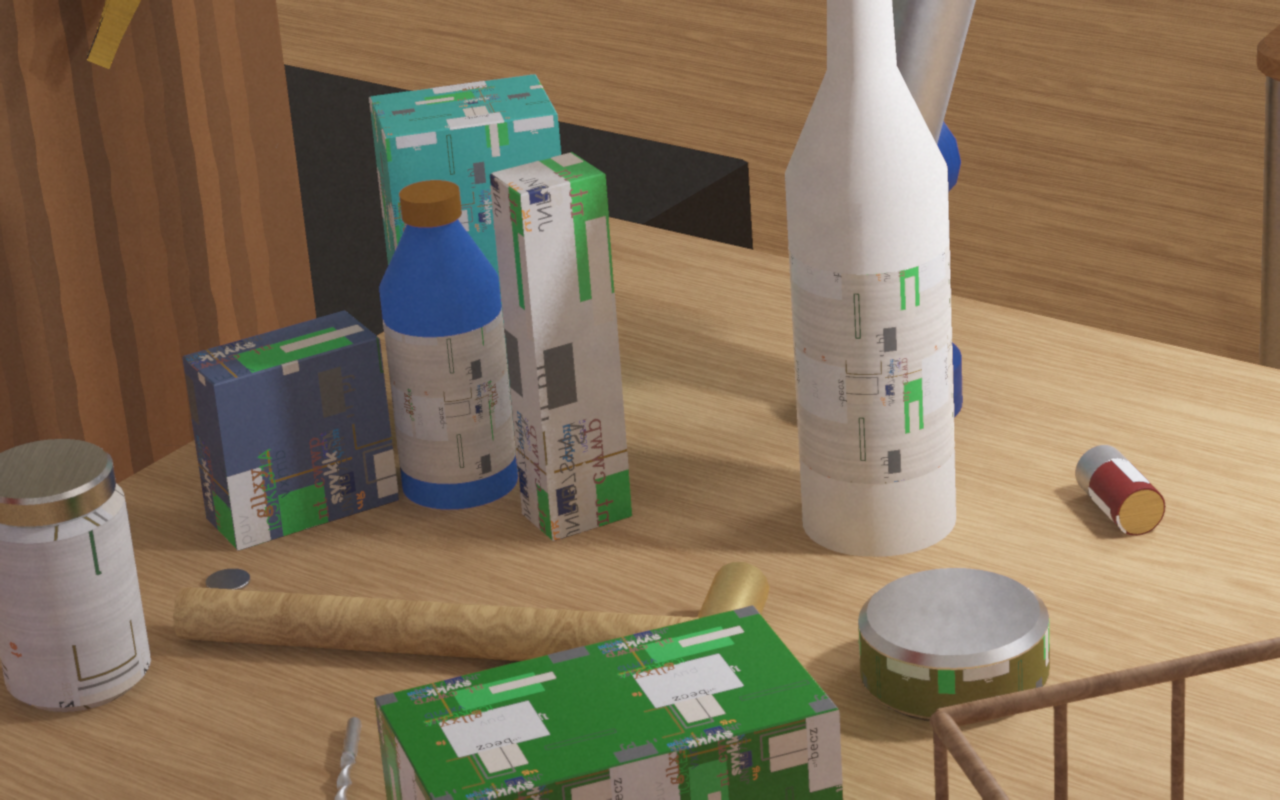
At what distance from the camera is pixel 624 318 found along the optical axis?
1751 millimetres

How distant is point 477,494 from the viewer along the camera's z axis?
1.554 m

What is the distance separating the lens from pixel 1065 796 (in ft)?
3.635

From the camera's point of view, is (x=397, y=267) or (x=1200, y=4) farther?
(x=1200, y=4)

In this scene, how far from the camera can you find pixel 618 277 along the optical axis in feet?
5.920

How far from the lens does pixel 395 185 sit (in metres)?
1.553

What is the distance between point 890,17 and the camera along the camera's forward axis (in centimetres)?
139.4

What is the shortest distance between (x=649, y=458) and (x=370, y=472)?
14.7 cm

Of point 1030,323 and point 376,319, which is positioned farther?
point 376,319

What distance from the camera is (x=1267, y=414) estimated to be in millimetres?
1588

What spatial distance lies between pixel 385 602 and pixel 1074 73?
9.090 feet

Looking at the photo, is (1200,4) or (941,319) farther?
(1200,4)

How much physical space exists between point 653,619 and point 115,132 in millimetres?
679

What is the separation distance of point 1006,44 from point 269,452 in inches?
109.68

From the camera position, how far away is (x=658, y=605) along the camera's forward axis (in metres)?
1.454

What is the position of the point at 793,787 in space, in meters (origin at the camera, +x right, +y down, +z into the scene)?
(0.063, 0.158, 1.248)

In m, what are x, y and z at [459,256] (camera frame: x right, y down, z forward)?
(-0.089, -0.071, 1.510)

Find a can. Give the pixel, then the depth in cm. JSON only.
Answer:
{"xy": [951, 640], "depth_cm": 133.8}
